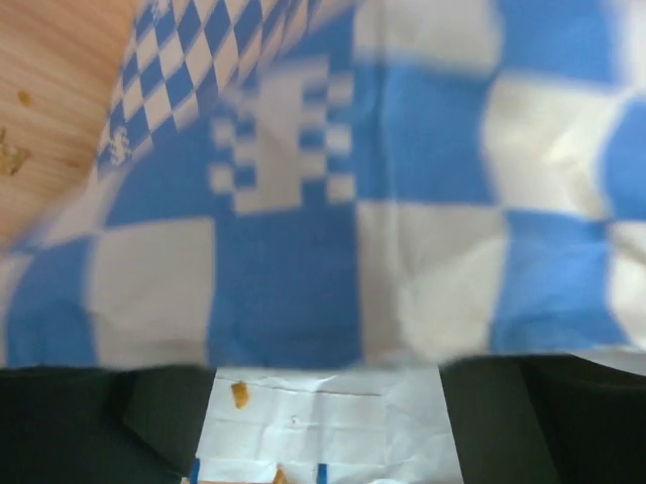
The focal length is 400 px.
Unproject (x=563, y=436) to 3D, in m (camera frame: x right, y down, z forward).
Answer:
(0.039, 0.031, 0.064)

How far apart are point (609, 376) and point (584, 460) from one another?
1.8 centimetres

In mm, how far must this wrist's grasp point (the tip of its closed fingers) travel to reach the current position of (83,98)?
174

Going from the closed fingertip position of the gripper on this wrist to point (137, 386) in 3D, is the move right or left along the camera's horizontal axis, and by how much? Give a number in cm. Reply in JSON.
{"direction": "left", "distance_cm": 3.9}

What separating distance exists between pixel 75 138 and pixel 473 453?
0.749ft

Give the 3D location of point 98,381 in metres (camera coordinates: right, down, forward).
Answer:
(-0.040, 0.024, 0.068)

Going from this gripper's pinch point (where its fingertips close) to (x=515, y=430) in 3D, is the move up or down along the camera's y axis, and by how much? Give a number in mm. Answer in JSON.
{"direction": "down", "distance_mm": 19}

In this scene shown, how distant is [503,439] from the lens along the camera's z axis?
0.282 feet

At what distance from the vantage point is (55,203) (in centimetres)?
19.6

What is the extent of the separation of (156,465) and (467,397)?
0.081 meters

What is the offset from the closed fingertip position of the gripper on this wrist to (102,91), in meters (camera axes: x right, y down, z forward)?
(-0.125, -0.104, 0.067)

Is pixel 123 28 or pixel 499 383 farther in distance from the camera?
pixel 123 28

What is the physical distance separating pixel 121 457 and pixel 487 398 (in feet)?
0.267

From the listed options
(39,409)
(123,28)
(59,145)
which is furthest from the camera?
(123,28)

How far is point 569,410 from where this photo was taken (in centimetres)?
6.3

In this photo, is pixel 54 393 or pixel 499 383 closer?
pixel 54 393

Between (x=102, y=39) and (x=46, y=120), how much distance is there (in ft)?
0.193

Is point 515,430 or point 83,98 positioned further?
point 83,98

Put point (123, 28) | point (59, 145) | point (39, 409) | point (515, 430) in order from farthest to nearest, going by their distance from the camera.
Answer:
point (123, 28), point (59, 145), point (515, 430), point (39, 409)

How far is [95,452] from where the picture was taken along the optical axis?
0.070m

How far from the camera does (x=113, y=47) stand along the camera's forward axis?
0.222 m

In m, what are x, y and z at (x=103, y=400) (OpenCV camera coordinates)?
(-0.040, 0.028, 0.069)

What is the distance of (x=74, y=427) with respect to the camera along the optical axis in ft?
0.204

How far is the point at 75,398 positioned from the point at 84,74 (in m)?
0.212

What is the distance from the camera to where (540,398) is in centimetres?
7.1

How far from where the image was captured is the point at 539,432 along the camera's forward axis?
0.233ft

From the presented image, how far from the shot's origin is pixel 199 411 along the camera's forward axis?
12.0 cm
